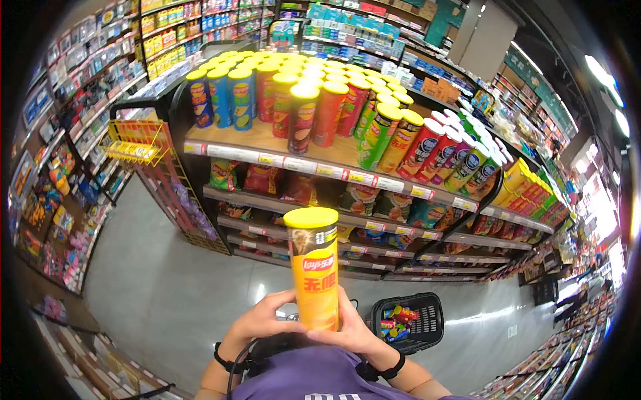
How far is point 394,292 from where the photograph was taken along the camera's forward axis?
1.733m

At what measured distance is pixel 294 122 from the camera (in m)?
0.520

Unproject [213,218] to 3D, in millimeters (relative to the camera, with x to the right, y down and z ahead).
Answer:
(-603, 111, 1019)

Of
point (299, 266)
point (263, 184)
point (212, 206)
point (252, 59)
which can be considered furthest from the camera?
point (212, 206)

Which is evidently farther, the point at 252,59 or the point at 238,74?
the point at 252,59

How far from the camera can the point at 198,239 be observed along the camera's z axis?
4.102ft

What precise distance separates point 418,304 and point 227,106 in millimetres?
1714

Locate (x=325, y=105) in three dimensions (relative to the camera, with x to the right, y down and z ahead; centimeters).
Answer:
(0.9, -25.6, 52.9)

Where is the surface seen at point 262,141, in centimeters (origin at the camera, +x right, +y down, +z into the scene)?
(-18.8, -17.9, 61.7)

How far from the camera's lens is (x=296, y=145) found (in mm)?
579

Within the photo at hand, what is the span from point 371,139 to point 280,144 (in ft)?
0.909

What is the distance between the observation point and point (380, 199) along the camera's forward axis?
2.816 ft

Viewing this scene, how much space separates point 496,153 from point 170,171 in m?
1.264

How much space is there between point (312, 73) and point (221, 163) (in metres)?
0.453

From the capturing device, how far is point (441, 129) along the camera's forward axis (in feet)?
1.613

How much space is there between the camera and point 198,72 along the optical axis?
18.55 inches

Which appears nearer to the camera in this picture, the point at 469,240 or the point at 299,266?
the point at 299,266

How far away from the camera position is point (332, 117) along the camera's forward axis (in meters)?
0.546

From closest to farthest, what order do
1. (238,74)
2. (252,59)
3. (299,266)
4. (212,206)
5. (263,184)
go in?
1. (299,266)
2. (238,74)
3. (252,59)
4. (263,184)
5. (212,206)

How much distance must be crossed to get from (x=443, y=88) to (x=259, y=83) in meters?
1.021

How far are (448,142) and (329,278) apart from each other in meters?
0.510

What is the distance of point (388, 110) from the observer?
0.475 metres

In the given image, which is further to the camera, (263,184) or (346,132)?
(263,184)
